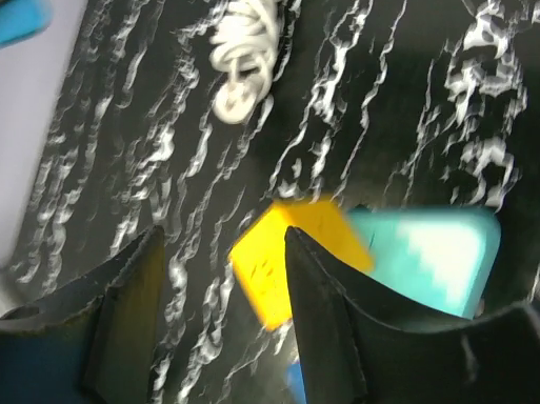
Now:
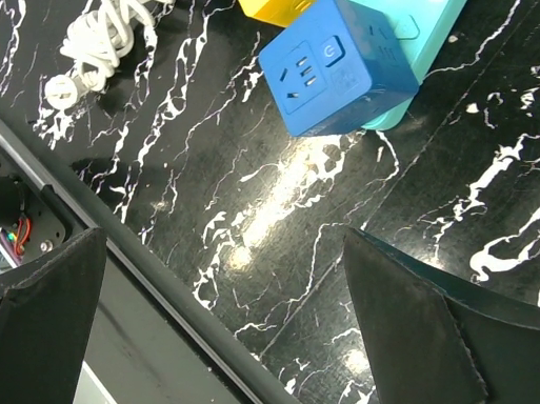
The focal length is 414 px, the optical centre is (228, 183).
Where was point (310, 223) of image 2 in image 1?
out of view
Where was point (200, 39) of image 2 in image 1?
[227, 283]
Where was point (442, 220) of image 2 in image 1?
out of view
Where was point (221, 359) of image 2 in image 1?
out of view
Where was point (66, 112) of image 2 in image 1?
hidden
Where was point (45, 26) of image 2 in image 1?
[82, 255]
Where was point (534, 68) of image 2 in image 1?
out of view
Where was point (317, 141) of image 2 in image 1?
hidden
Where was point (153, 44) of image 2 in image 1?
[183, 283]
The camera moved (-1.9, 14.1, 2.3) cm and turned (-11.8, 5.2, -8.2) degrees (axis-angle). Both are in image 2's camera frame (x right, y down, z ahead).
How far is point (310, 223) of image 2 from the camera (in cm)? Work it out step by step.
In image 1: out of view, so can't triangulate
Depth by eye ≈ 32.6 cm
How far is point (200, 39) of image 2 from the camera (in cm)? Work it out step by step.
In image 1: (227, 283)
Lens distortion: small
Corrected for the turn = (227, 283) rotated by (11.8, -5.2, 8.2) degrees = (182, 193)
Parallax in y = 193 − 39 = 154 px
Pixels from centre = 193 − 183 = 10 px
Depth = (focal length × move down − pixels from centre × move ahead) ÷ parallax = (414 × 14.1 − 10 × 2.3) ÷ 154 = (5837.4 − 23) ÷ 154 = 5814.4 ÷ 154 = 37.8 cm
